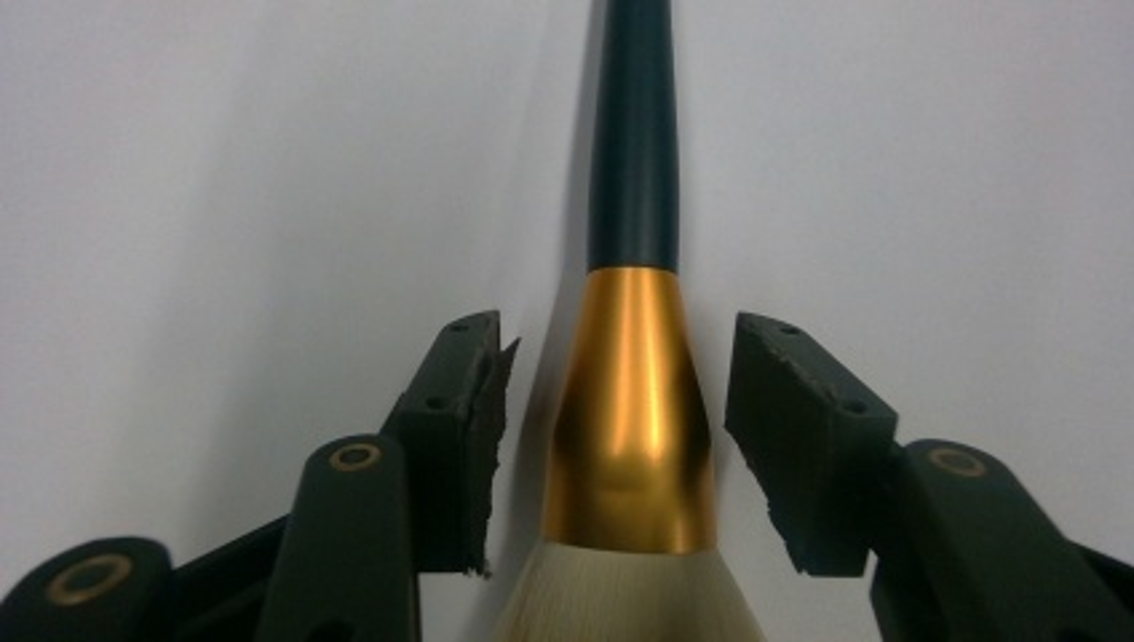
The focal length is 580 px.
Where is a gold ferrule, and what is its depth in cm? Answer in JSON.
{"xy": [627, 501], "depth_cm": 9.1}
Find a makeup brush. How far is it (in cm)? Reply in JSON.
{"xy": [627, 581], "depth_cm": 7.6}
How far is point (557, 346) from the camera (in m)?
0.12
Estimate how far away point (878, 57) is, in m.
0.12
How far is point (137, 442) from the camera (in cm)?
11.8
